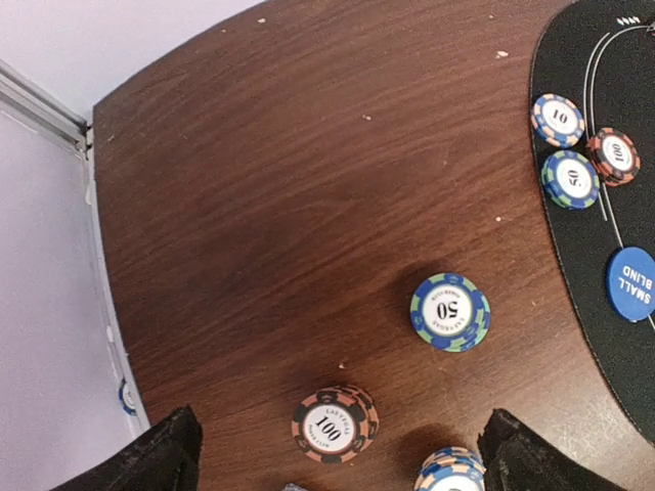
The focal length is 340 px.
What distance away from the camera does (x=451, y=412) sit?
178 mm

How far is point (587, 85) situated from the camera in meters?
0.200

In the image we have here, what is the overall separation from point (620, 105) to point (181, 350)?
38.0 centimetres

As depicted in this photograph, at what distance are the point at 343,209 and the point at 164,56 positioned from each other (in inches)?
10.18

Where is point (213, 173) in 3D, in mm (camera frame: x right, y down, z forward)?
(-90, -60, 236)

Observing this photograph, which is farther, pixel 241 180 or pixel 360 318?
pixel 241 180

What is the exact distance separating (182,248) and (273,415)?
13.0cm

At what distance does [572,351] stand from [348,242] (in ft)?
0.515

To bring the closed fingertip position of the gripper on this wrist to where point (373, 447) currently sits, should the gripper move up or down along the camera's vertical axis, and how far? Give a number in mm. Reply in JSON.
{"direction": "down", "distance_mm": 60}

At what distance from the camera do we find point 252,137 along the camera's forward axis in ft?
0.776

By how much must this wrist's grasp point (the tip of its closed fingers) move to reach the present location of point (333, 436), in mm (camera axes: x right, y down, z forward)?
(-3, 40, 68)

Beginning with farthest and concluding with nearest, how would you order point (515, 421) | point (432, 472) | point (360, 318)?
point (360, 318)
point (432, 472)
point (515, 421)

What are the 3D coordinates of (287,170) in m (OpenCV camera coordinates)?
(-0.033, -0.058, 0.226)

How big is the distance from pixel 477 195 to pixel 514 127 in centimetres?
6.2

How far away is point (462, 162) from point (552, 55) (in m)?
0.139

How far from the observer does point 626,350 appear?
16.1cm

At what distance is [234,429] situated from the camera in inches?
7.73

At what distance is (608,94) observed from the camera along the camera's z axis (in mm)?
196

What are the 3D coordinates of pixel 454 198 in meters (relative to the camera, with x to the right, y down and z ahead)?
(0.073, -0.035, 0.203)

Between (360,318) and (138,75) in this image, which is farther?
(138,75)

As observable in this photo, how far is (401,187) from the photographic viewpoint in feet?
0.690

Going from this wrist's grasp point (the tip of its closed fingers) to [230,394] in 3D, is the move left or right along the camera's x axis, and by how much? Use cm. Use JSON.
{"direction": "left", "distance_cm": 6.9}

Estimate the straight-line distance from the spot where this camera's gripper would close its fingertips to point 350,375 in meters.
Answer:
0.101

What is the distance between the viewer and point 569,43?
0.209 metres

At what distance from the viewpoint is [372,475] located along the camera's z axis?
177 millimetres

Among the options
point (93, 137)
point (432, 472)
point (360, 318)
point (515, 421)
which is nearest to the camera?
point (515, 421)

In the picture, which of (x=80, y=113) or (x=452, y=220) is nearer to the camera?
(x=452, y=220)
